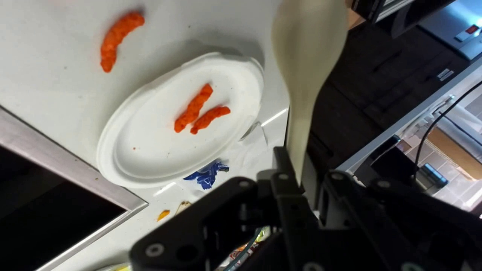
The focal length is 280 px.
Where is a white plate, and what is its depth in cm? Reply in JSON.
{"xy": [170, 154], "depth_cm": 25.8}
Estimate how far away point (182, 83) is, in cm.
19.6
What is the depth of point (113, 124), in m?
0.167
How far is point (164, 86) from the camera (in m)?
0.168
